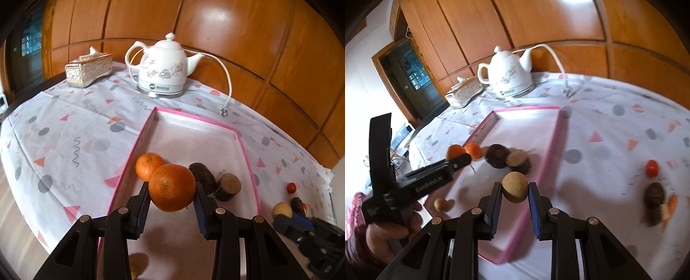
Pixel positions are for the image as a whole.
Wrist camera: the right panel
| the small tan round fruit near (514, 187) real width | 2.3 cm |
